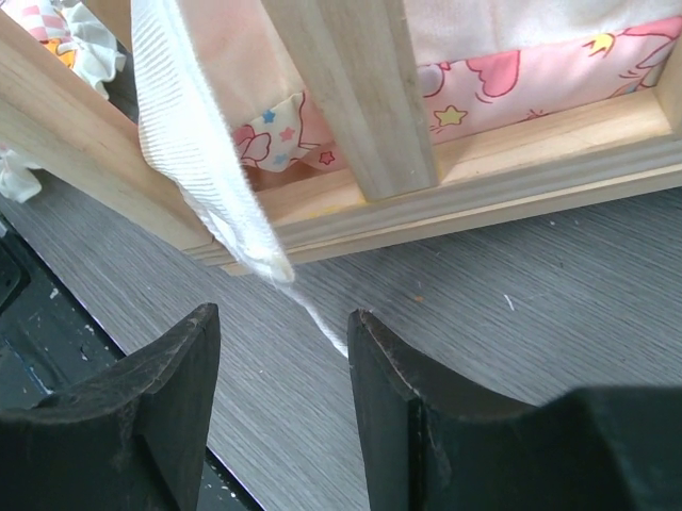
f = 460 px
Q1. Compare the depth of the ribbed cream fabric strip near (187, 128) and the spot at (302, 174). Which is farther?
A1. spot at (302, 174)

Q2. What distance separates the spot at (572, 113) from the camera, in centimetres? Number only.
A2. 15.2

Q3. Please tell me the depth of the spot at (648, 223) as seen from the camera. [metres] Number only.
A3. 0.253

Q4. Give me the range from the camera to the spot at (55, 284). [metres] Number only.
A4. 0.364

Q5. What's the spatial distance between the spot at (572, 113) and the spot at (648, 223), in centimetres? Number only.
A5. 13.5

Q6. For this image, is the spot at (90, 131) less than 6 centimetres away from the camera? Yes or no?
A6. No

